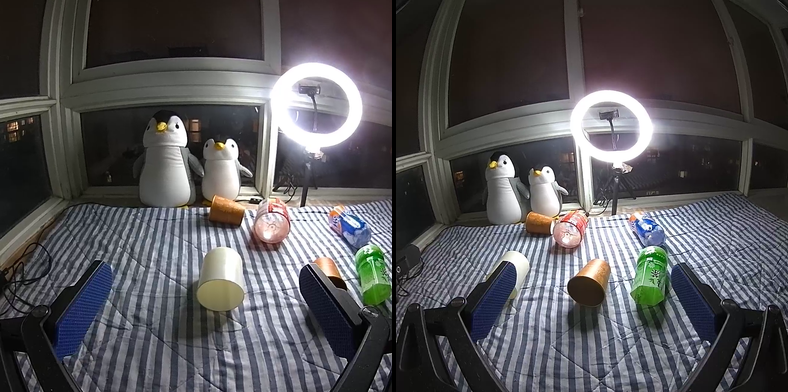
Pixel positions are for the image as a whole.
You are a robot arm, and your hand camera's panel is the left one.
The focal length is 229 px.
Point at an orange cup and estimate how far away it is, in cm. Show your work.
Location: (225, 211)
Endpoints: (210, 207), (243, 218)
Span in pixels = sqrt((243 - 210)^2 + (218 - 207)^2) = 35 px
Physical span ≈ 8.7 cm
Distance = focal length * physical span / span in pixels = 229 * 8.7 / 35 = 56.9 cm
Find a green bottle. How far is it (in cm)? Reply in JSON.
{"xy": [371, 276], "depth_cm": 31.4}
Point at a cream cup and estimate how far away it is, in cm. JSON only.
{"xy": [221, 285], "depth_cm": 31.9}
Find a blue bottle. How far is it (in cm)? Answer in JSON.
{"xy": [351, 226], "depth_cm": 47.4}
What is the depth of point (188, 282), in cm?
40.0
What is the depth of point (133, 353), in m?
0.254
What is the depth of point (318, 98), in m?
0.622
